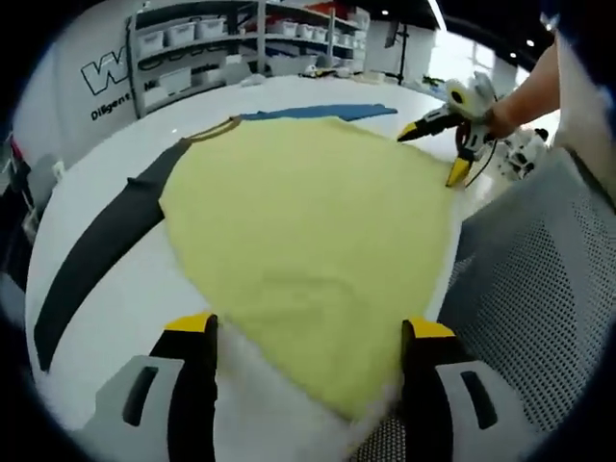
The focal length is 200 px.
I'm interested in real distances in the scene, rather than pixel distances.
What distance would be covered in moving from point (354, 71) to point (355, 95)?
1.004m

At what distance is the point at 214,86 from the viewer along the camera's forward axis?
163.2cm

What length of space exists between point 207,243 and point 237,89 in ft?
2.940

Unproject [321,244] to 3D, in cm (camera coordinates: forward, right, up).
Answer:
(16.5, 0.8, -1.2)

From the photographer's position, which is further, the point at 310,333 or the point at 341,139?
the point at 341,139

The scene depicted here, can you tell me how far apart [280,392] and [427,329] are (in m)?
0.090

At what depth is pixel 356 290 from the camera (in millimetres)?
140

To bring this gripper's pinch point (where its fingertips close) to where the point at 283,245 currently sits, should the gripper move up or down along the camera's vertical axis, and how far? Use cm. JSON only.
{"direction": "up", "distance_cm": 3.8}

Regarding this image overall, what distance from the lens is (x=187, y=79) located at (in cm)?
146.1

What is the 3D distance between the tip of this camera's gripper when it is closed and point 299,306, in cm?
0.8

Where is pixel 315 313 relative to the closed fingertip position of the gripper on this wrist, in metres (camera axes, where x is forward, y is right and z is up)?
(0.003, 0.005, -0.004)

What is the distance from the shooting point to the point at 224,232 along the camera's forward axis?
0.168 m

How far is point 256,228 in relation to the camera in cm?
17.3

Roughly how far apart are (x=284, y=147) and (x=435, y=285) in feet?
0.838

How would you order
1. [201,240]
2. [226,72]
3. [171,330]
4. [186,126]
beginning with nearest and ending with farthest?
[171,330]
[201,240]
[186,126]
[226,72]

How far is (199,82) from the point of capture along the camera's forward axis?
166.5 cm

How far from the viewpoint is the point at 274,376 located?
0.319 ft

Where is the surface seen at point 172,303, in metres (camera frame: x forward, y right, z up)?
(0.119, -0.104, -0.054)

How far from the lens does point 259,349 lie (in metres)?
0.108

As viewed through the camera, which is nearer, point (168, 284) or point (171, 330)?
point (171, 330)

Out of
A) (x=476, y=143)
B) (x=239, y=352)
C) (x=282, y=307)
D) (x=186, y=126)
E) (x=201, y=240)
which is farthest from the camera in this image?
(x=186, y=126)

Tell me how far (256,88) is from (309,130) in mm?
650

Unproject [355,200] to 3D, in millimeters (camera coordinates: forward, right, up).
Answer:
(205, 45, 31)

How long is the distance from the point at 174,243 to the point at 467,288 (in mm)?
258

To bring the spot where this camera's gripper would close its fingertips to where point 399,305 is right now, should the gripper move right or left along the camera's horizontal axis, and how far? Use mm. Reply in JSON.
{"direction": "right", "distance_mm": 66}

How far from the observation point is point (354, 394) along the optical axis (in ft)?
0.300

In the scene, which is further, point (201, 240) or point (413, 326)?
point (201, 240)
